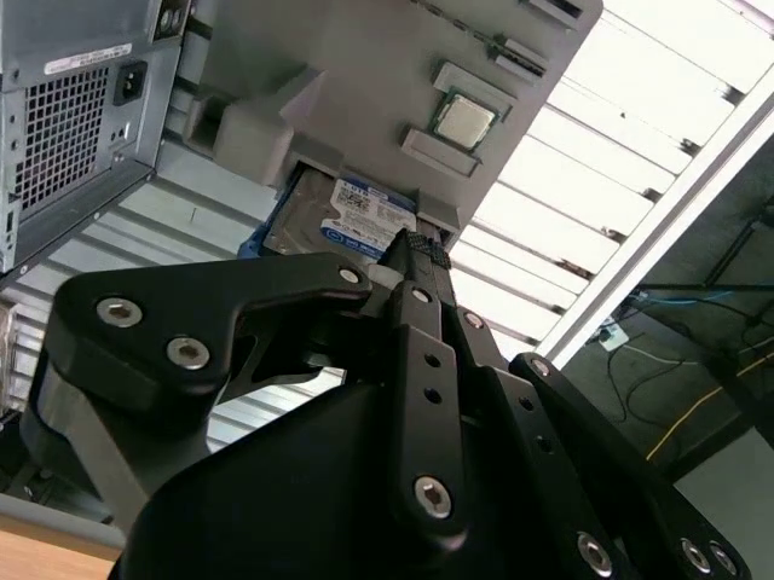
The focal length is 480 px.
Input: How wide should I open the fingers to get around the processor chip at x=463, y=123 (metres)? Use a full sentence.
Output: The true width of the processor chip at x=463, y=123 is 0.034 m.
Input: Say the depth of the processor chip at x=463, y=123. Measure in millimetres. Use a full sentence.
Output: From the lens, the processor chip at x=463, y=123 is about 325 mm away.
